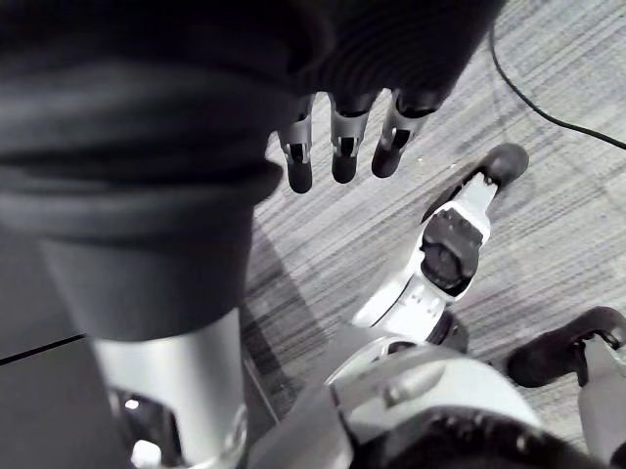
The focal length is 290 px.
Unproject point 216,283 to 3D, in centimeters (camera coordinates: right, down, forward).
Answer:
(-2.0, 0.9, 6.8)

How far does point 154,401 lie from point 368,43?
95mm

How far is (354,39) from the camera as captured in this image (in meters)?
0.061

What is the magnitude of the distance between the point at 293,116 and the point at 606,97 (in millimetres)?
673

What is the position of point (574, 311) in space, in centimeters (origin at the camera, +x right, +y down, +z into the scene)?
(47.9, 11.6, 51.8)

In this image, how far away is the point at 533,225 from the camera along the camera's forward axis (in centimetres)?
53.2

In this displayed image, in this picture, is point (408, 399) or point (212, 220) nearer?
point (212, 220)

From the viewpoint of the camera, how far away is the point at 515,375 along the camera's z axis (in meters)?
0.546

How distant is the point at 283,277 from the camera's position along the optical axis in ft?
2.366

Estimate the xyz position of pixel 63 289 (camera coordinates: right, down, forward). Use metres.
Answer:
(-0.050, 0.009, 0.062)

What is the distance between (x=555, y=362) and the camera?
0.485m

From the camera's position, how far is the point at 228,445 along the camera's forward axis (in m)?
0.085

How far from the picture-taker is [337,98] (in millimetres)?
111

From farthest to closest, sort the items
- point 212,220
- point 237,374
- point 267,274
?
1. point 267,274
2. point 237,374
3. point 212,220

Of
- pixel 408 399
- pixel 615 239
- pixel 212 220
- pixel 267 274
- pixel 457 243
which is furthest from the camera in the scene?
pixel 267 274

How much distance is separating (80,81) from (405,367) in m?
0.152

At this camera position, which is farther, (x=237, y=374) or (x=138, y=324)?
(x=237, y=374)

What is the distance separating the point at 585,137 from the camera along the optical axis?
1.604 ft

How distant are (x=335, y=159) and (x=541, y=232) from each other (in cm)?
54.1

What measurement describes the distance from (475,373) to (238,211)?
0.458 feet

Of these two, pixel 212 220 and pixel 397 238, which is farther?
pixel 397 238

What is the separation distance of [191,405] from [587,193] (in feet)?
2.221

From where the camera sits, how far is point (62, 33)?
0.038 m
